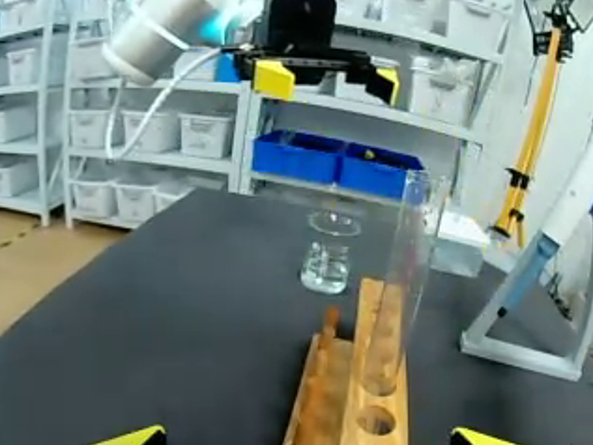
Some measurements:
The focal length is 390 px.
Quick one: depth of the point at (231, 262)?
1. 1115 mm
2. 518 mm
2. 518 mm
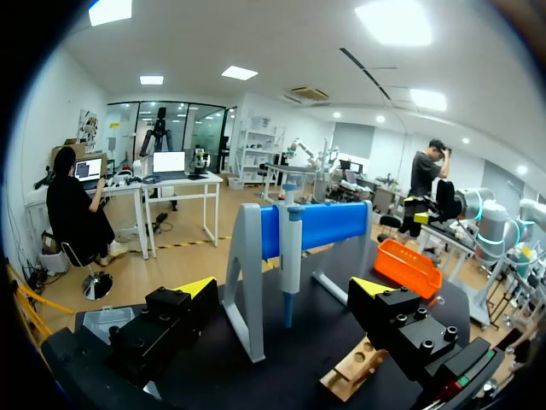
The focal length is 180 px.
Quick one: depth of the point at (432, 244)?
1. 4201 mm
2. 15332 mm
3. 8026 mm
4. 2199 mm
4. 2199 mm
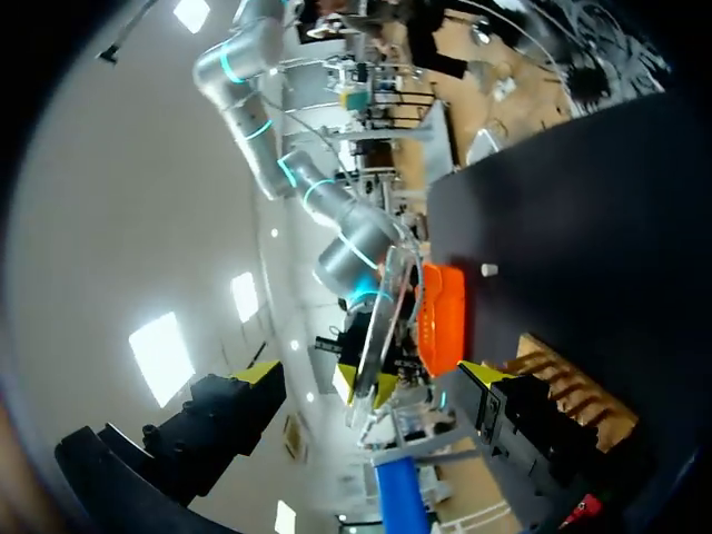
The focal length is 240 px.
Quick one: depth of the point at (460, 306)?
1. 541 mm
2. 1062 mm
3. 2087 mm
1. 541 mm
